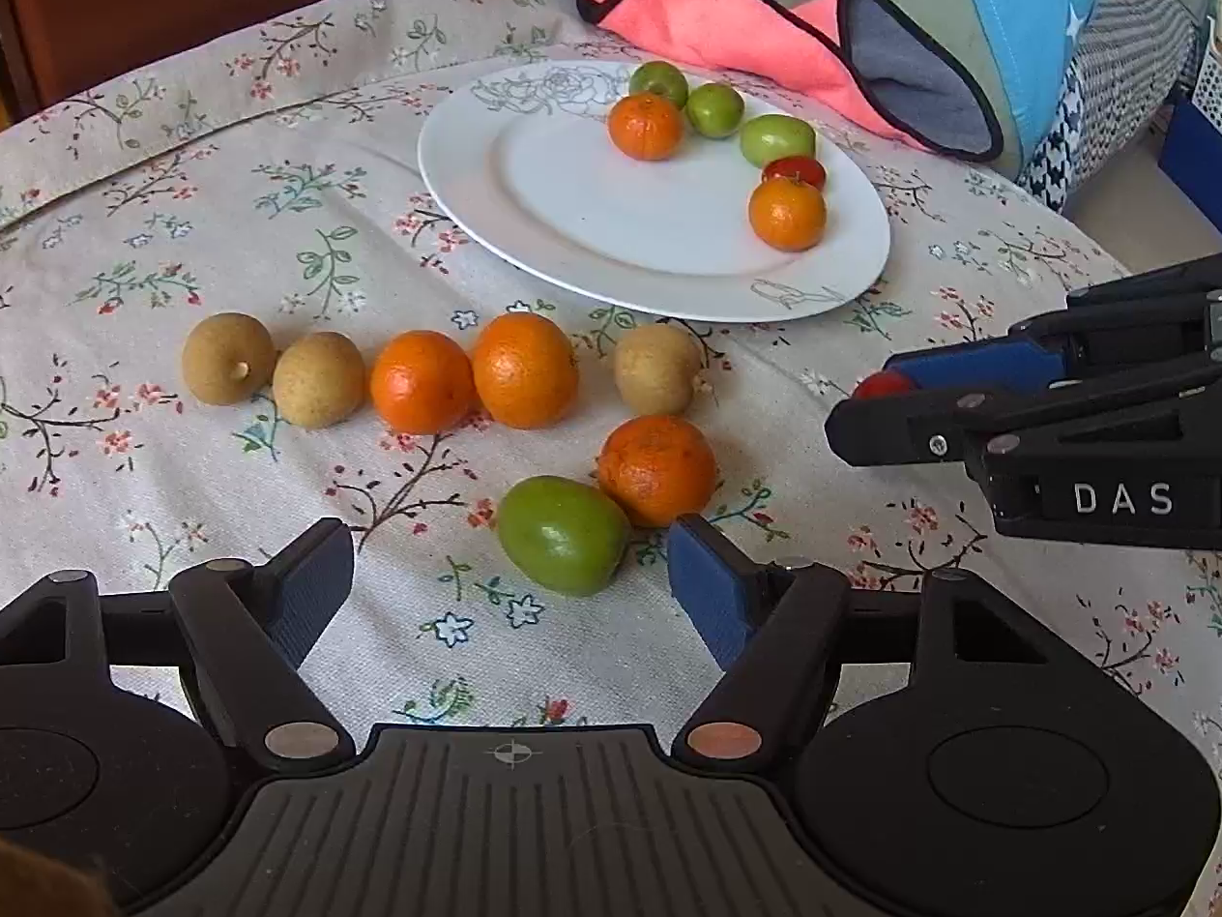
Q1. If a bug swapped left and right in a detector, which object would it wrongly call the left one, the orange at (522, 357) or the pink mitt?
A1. the pink mitt

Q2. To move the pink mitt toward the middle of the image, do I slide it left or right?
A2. left

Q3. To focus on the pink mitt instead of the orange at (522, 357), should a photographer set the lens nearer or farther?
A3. farther

